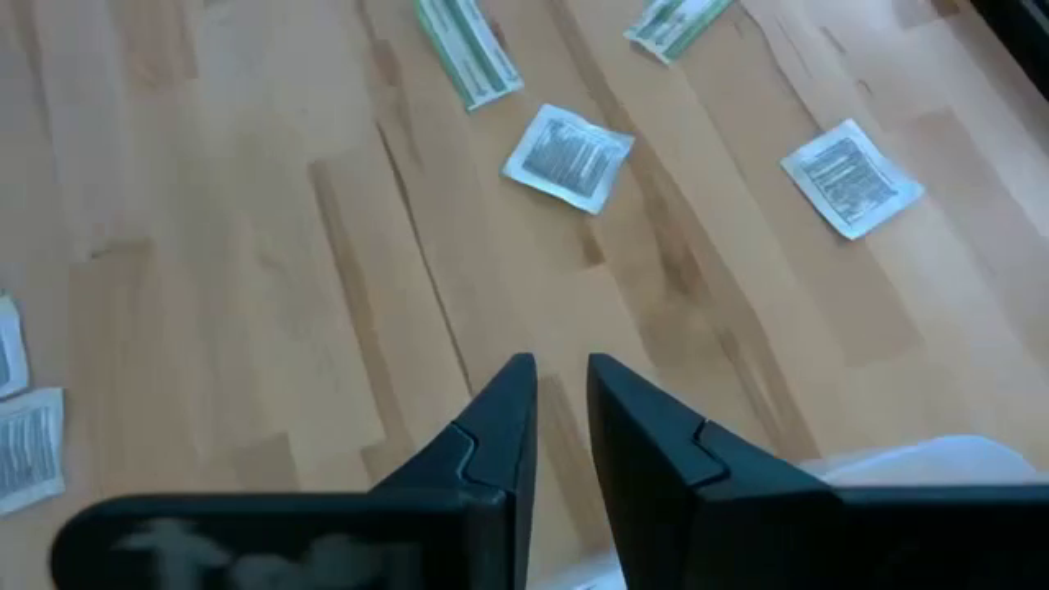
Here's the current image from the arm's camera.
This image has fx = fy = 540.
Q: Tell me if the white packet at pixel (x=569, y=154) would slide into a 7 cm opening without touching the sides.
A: Yes
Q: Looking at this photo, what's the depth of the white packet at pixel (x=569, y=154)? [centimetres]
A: About 29 cm
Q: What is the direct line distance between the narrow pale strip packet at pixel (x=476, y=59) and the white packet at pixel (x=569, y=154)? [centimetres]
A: About 8 cm
